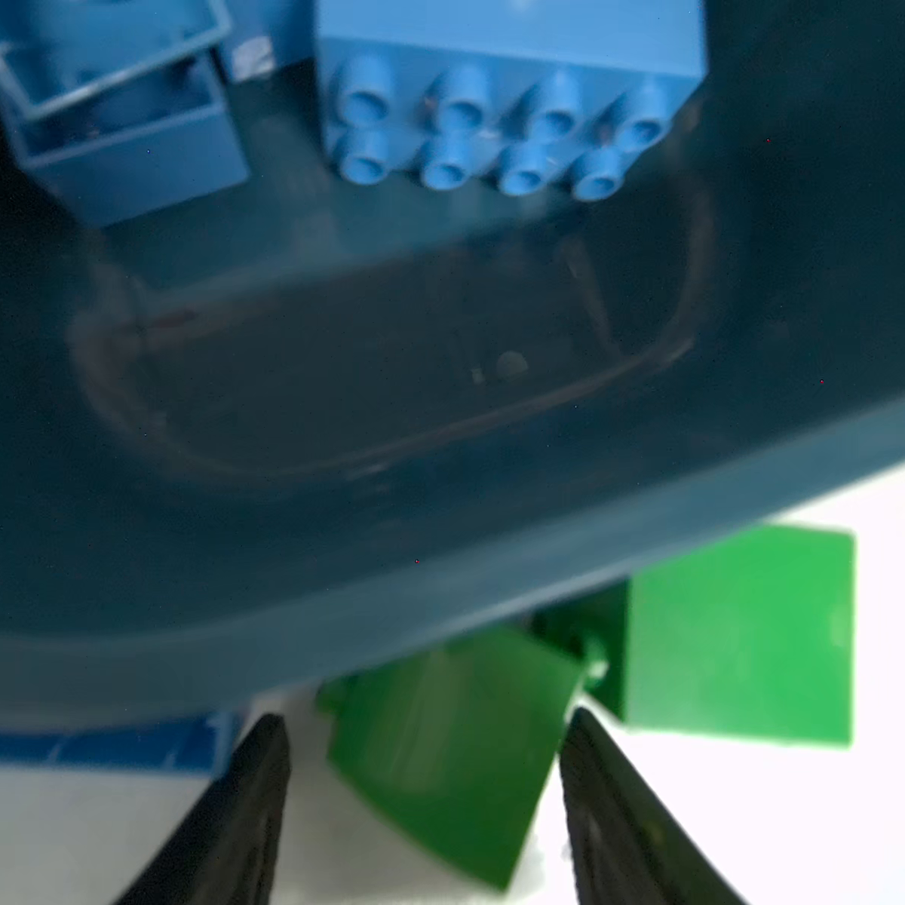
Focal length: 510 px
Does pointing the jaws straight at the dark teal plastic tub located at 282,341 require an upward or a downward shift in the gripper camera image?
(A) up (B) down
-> A
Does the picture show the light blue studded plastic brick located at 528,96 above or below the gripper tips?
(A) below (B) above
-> B
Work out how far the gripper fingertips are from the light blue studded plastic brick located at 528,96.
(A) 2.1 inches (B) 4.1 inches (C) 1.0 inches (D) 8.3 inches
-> B
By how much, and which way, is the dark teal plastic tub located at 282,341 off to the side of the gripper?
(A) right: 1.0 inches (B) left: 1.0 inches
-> B
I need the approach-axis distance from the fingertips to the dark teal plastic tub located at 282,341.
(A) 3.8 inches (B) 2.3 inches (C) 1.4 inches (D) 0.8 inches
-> C
